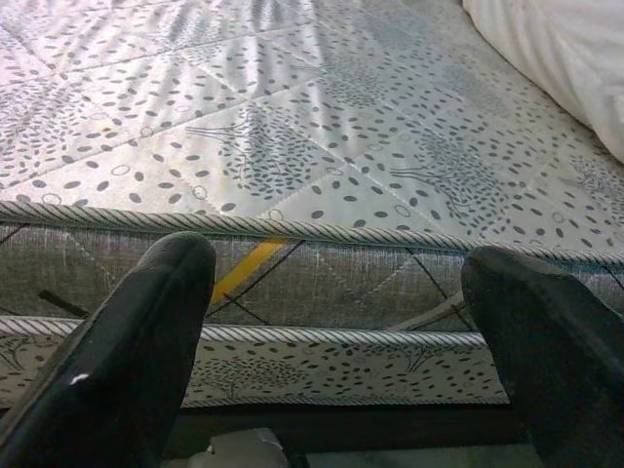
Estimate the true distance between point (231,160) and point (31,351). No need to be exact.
~17 cm

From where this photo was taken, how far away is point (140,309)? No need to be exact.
I'd estimate 6 cm.

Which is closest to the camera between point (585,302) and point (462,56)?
Point (585,302), I think.

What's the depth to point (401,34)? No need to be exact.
49 cm from the camera.

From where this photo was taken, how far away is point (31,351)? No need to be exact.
24 cm or so.

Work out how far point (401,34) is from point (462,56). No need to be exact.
approx 8 cm

